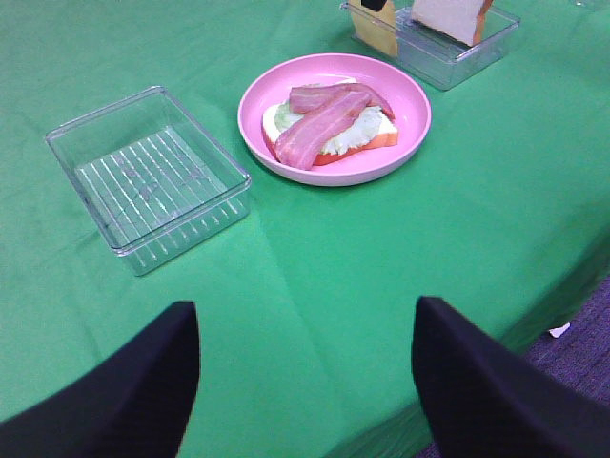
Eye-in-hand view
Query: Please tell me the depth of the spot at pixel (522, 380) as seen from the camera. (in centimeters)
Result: About 8 centimeters.
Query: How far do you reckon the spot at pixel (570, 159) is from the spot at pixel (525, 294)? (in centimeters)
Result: About 18 centimeters apart.
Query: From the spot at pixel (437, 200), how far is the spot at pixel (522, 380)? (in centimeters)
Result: About 40 centimeters, straight-line.
